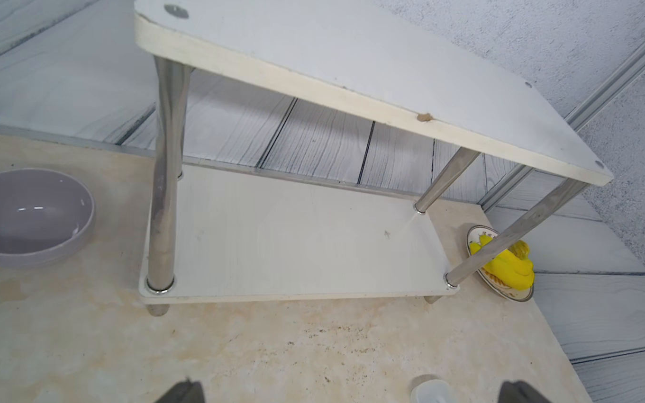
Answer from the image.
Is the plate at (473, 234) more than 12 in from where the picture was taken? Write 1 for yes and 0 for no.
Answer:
1
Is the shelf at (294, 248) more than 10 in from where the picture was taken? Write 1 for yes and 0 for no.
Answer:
1
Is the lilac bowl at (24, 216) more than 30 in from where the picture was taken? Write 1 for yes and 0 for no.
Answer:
0
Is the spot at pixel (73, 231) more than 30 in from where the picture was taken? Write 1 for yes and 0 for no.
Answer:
0
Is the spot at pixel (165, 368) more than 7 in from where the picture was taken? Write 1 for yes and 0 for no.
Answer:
1
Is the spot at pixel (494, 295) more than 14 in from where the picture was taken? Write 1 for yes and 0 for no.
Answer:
1
